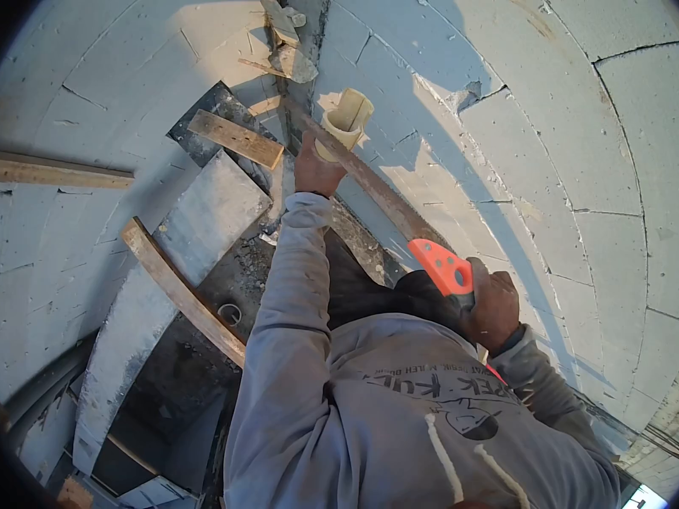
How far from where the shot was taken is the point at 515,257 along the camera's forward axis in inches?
31.87

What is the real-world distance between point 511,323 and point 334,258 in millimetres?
420

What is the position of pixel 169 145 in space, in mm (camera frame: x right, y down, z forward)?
(-743, -461, 880)

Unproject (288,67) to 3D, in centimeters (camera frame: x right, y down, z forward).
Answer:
(-21.7, -74.6, 84.0)

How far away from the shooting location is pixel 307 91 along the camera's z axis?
1.11 m

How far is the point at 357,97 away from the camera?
0.33 metres

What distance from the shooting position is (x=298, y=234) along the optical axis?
1.197 feet

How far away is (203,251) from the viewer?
931 millimetres

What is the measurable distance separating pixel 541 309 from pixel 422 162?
0.82 m

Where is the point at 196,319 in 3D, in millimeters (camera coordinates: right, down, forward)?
(-585, 266, 927)

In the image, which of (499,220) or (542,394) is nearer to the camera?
(542,394)

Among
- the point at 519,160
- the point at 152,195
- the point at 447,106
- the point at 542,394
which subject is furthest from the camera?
the point at 152,195

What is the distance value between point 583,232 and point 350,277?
1.951ft

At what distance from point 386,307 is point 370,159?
0.90 metres

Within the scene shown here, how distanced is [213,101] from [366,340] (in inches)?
43.25

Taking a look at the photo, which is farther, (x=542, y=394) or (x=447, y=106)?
(x=447, y=106)

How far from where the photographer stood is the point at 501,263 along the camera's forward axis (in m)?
0.93

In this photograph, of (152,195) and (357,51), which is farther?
(152,195)

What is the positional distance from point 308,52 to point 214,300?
2.80 metres

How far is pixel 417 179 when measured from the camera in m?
1.02

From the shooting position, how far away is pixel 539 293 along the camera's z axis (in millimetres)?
804

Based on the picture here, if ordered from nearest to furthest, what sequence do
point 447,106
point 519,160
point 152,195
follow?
point 519,160, point 447,106, point 152,195

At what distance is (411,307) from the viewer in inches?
21.73
